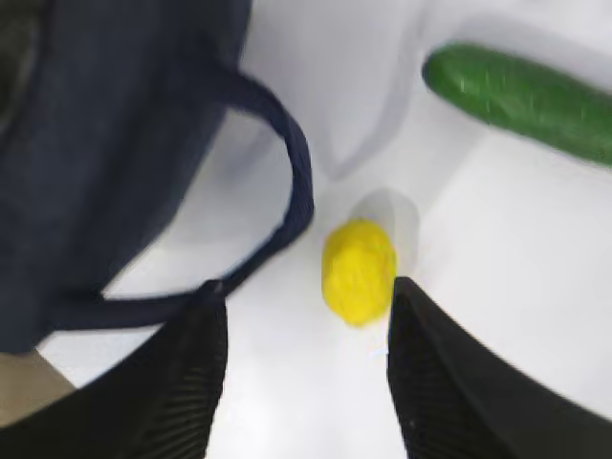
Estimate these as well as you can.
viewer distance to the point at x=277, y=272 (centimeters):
34.2
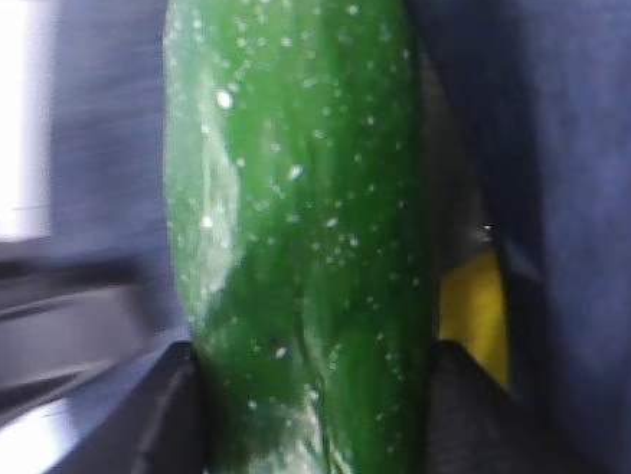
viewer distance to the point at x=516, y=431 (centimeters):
8.8
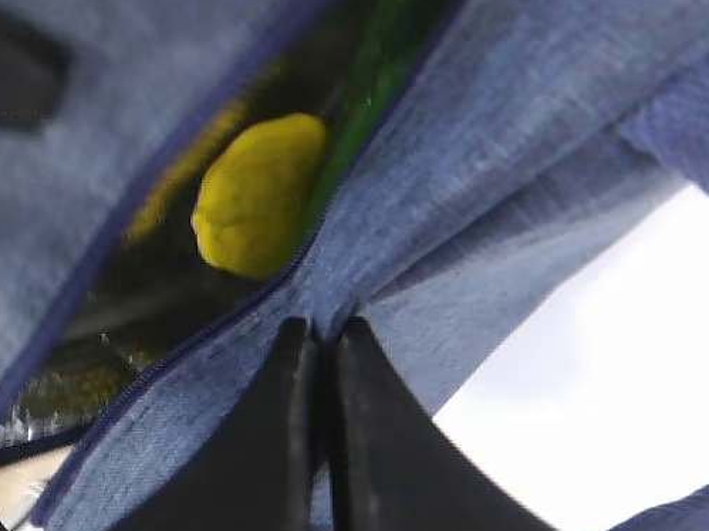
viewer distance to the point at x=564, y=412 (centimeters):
29.0
